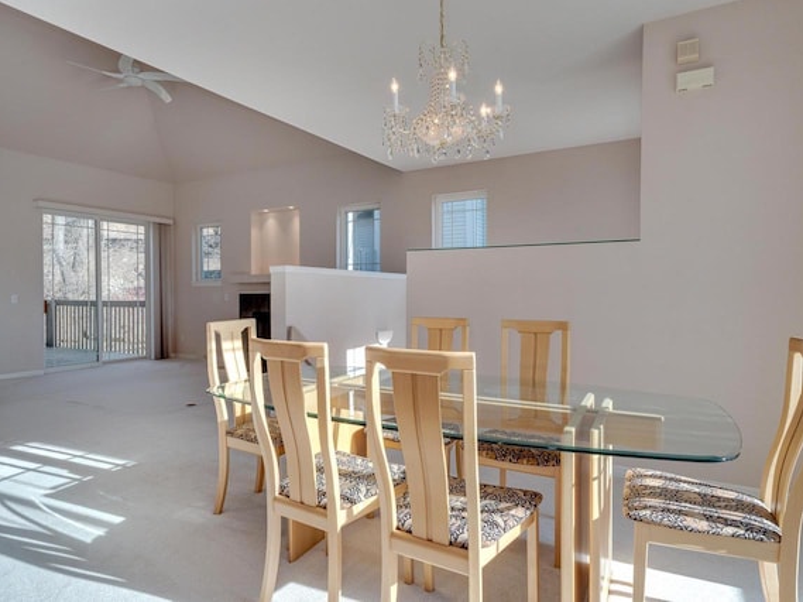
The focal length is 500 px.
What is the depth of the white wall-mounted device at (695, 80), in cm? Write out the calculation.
Edge pixels: (675, 82), (714, 76)
True span ≈ 21.5 cm
Apparent span = sqrt((714 - 675)^2 + (82 - 76)^2) = 39 px
Depth = focal length * true span / apparent span = 500 * 21.5 / 39 = 275.6 cm
